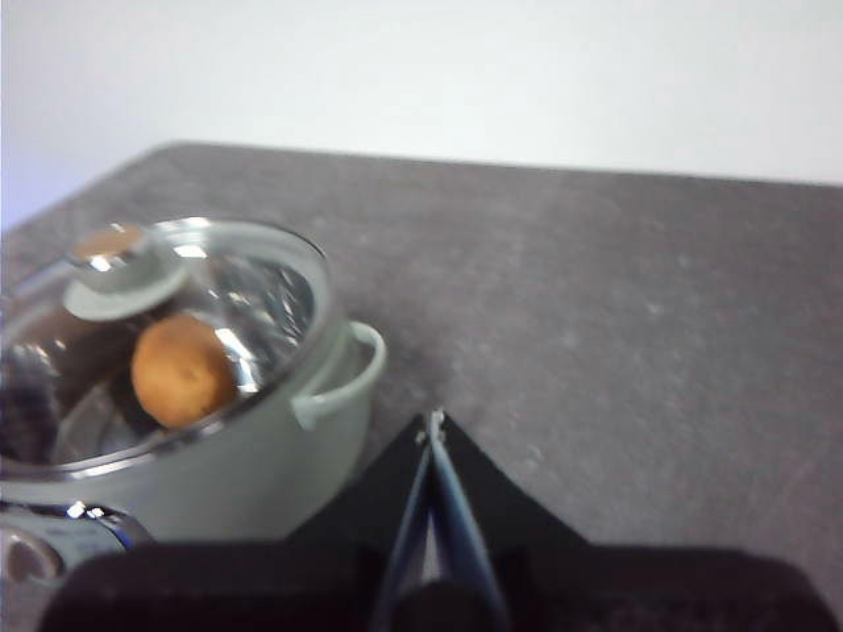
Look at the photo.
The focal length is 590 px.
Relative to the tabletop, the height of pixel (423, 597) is 10.4 inches.
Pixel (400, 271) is 0.0 inches above the tabletop.
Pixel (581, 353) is 0.0 inches above the tabletop.
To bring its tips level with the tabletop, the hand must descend 9.7 inches.
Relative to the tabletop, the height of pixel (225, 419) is 5.3 inches.
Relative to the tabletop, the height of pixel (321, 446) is 3.0 inches.
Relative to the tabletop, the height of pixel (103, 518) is 4.3 inches.
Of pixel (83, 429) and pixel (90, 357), pixel (90, 357) is higher.
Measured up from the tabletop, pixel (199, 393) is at 3.5 inches.
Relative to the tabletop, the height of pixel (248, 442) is 4.6 inches.
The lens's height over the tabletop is 13.7 inches.
